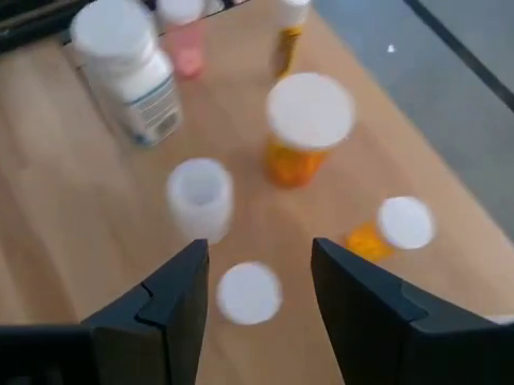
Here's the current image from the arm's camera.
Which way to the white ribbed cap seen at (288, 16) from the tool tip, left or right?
Compared with the jaws, the white ribbed cap seen at (288, 16) is off to the right.
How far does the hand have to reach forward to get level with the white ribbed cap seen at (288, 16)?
Moving straight along its axis, the tool tip reaches the level of the white ribbed cap seen at (288, 16) after 13.5 cm.
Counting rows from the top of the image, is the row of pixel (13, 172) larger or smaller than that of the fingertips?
The row number is smaller for pixel (13, 172).
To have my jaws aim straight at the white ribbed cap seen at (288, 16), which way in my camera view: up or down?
To face the white ribbed cap seen at (288, 16) head-on, the arm should shift in its camera frame up.
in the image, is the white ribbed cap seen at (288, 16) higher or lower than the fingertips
The white ribbed cap seen at (288, 16) is higher in the image.
